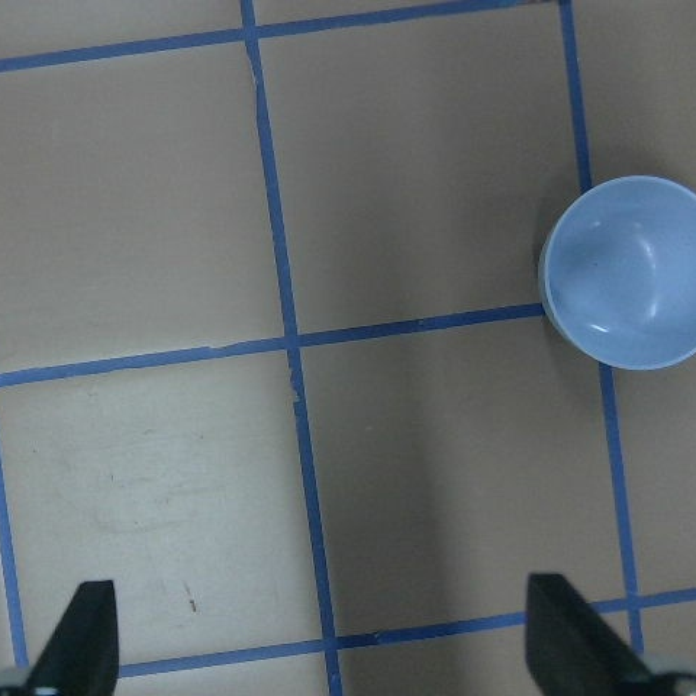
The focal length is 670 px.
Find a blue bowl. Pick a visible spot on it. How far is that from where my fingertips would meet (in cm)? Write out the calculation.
Where the fingertips would meet: pixel (317, 591), depth ≈ 16.0 cm
Blue bowl: pixel (632, 257), depth ≈ 51.2 cm
Forward = object depth − fingertip depth = 51.2 − 16.0 = 35.2 cm
Right of the fingertips ≈ 26.8 cm
Down from the fingertips ≈ -12.9 cm
Straight-line distance = √(forward² + right² + down²) = √(35.2² + 26.8² + (-12.9)²) = 46.1 cm
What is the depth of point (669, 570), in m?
0.527
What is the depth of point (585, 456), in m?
0.525
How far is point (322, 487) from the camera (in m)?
0.523
